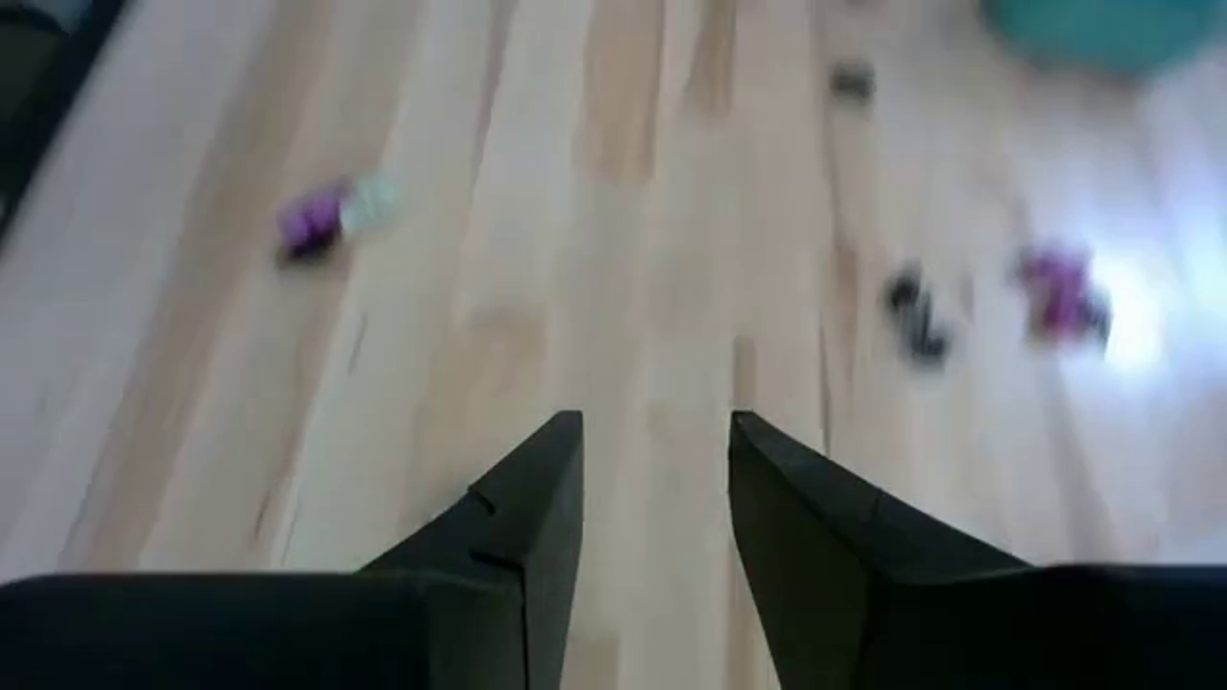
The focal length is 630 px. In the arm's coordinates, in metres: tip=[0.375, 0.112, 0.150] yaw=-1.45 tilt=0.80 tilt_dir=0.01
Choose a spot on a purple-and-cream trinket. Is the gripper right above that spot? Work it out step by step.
Purple-and-cream trinket: at (328, 211)
Where the gripper would land: (594, 548)
Gap right in the picture ≈ -0.120 m
Gap up in the picture ≈ 0.135 m
Picture right, in the arm's axes = (cos(yaw), sin(yaw)) = (cos(-1.45), sin(-1.45)) = (0.121, -0.993)
Picture up, in the arm's axes = (-sin(yaw), cos(yaw)) = (0.993, 0.121)
Move = gap right × picture right + gap up × picture up = -0.120 × (0.121, -0.993) + 0.135 × (0.993, 0.121) = (0.120, 0.135) m
Goal = tip + move = (0.375, 0.112) + (0.120, 0.135) = (0.495, 0.247) m
Distance to move = √(0.120² + 0.135²) = 0.181 m
Lined up (within 0.02 m)? 0.181 ≥ 0.02, so no
